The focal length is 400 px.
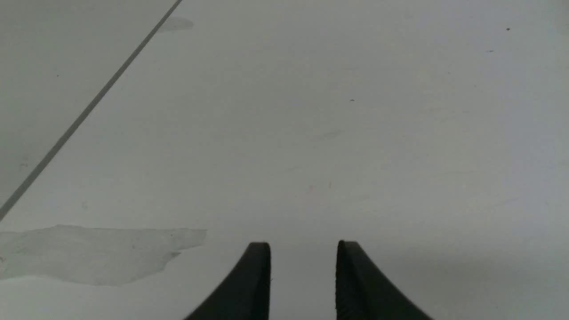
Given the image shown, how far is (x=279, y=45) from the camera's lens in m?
0.46

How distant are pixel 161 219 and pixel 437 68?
28.1cm

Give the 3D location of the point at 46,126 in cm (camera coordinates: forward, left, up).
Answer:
(41.9, 25.0, 4.0)

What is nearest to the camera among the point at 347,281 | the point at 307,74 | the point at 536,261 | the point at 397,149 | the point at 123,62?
the point at 347,281

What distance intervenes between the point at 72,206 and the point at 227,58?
0.23m

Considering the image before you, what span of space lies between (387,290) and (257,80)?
353mm

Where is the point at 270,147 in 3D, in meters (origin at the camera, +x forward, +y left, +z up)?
(0.339, 0.013, 0.015)

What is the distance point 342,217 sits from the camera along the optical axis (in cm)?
27.5

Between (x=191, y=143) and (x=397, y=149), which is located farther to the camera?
(x=191, y=143)

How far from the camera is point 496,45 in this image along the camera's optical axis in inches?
15.28

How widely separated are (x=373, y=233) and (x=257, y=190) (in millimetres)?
94

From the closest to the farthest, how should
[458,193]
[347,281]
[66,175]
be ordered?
[347,281]
[458,193]
[66,175]

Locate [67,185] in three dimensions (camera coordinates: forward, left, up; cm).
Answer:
(34.8, 18.9, -1.8)

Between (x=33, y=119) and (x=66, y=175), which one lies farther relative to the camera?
(x=33, y=119)

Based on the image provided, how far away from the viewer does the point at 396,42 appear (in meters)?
0.42

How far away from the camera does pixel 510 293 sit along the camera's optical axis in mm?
220

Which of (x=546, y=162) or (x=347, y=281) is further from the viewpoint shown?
(x=546, y=162)

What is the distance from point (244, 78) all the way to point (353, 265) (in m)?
0.35

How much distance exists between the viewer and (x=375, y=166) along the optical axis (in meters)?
0.30

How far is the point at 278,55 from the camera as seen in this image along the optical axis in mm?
446

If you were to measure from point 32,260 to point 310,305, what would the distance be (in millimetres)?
208

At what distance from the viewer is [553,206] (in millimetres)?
254

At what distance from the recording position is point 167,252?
0.28 m
